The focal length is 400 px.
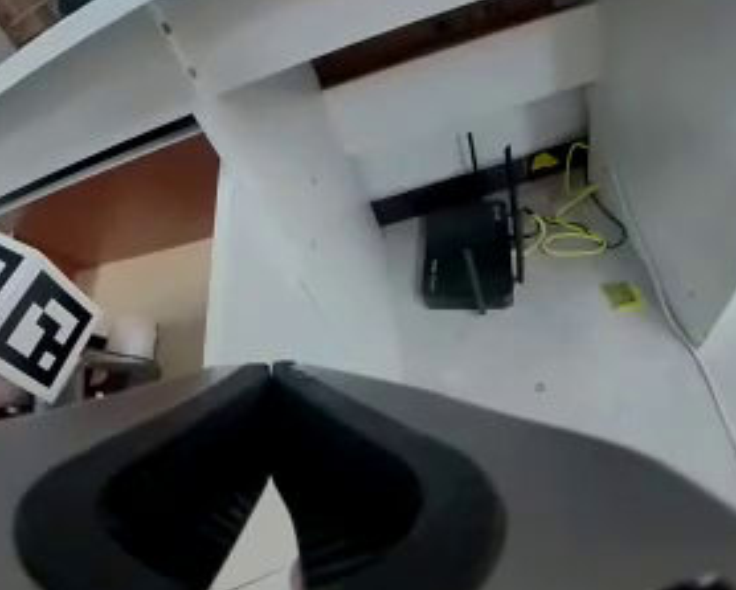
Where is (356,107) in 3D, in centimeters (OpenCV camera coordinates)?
(-1.1, -32.6, 65.8)

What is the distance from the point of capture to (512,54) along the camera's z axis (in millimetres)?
607

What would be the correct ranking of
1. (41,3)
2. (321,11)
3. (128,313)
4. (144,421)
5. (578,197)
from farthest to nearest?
1. (578,197)
2. (41,3)
3. (128,313)
4. (321,11)
5. (144,421)

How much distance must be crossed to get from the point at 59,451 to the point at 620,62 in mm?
799

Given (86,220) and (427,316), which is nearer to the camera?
(86,220)

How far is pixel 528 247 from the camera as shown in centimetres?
86.1

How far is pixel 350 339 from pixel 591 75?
25.26 inches

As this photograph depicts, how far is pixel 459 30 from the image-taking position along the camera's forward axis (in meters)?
0.615

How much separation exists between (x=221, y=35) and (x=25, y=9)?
769 mm

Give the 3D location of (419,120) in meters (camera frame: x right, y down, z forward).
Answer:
(0.105, -0.312, 0.700)

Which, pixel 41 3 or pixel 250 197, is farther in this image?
pixel 41 3

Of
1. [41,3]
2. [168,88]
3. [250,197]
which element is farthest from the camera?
[41,3]

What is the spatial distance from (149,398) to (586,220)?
0.936 meters

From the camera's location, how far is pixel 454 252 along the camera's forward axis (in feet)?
2.886

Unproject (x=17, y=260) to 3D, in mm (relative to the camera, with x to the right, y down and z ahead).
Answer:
(-184, -6, 166)

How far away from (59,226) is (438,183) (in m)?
0.785

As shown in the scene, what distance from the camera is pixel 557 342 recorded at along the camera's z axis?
2.482ft

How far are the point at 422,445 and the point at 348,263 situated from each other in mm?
476

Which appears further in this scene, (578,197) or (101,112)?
(578,197)

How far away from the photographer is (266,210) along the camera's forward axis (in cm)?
29.6

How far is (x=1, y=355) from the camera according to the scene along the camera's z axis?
16.0 cm

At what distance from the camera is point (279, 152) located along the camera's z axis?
1.100 feet

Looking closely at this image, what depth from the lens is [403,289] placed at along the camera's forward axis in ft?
2.942
